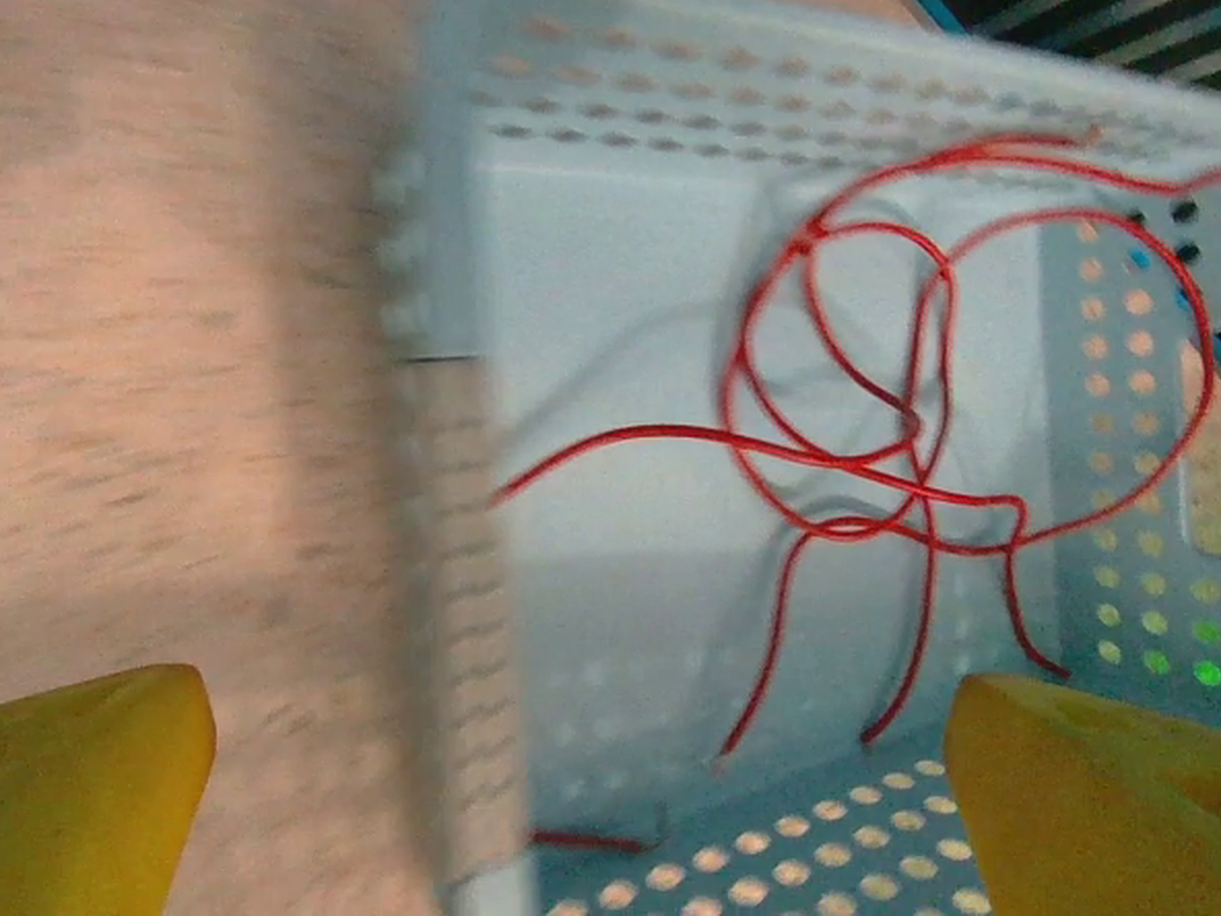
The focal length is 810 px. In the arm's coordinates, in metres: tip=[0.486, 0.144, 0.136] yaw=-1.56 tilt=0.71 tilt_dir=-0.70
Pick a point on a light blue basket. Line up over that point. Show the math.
Light blue basket: pixel (632, 133)
Going straight down, the gripper lands at: (466, 649)
Offset right in the image ≈ 0.065 m
Offset up in the image ≈ 0.113 m
Image right, in the arm's axes = (cos(yaw), sin(yaw)) = (cos(-1.56), sin(-1.56)) = (0.011, -1.000)
Image up, in the arm's axes = (-sin(yaw), cos(yaw)) = (1.000, 0.011)
Move = offset right × image right + offset up × image up = 0.065 × (0.011, -1.000) + 0.113 × (1.000, 0.011) = (0.114, -0.064) m
Goal = tip + move = (0.486, 0.144) + (0.114, -0.064) = (0.600, 0.080) m
Distance to move = √(0.114² + (-0.064)²) = 0.131 m
Lined up before the move (within 0.02 m)? 0.131 ≥ 0.02, so no
